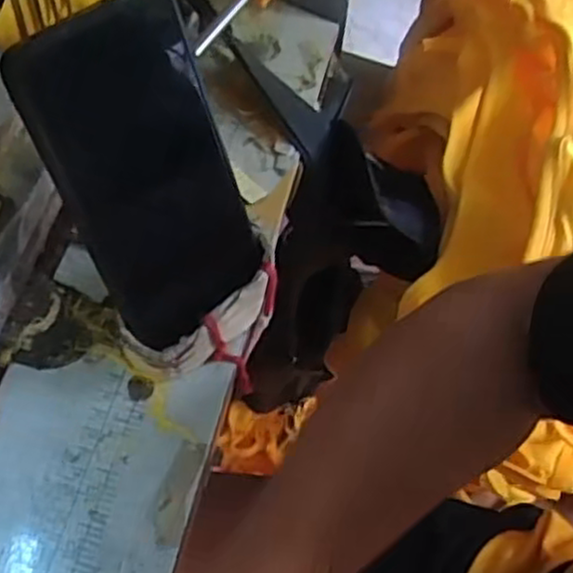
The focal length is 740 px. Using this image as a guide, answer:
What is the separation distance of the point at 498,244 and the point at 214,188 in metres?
0.206

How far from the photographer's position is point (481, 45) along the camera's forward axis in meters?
0.596

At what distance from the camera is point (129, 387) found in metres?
0.364

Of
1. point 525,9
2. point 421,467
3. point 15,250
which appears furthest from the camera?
point 525,9

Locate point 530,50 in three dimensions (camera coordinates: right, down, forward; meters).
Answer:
(0.183, -0.177, 0.558)

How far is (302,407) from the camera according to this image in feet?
2.516

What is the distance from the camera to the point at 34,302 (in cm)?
36.5

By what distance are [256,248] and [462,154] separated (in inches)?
8.79

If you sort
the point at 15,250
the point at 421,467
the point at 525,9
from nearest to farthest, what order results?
the point at 421,467 → the point at 15,250 → the point at 525,9

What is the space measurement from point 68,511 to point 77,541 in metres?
0.014

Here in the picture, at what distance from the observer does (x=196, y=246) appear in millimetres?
357

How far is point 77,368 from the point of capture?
0.366 metres

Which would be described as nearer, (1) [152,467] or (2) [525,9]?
(1) [152,467]

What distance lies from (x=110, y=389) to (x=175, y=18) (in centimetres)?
17.8

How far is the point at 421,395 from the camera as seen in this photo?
0.293 metres

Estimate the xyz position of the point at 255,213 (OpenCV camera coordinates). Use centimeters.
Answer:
(-1.8, -4.3, 43.1)

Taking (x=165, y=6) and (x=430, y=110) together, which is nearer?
(x=165, y=6)

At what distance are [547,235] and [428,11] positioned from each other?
38.4cm

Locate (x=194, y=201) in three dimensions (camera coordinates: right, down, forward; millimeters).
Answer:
(-45, -42, 356)

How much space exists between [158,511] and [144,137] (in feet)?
0.560

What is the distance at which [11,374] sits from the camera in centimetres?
35.9

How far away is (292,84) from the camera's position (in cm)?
48.2

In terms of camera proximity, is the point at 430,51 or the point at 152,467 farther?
the point at 430,51
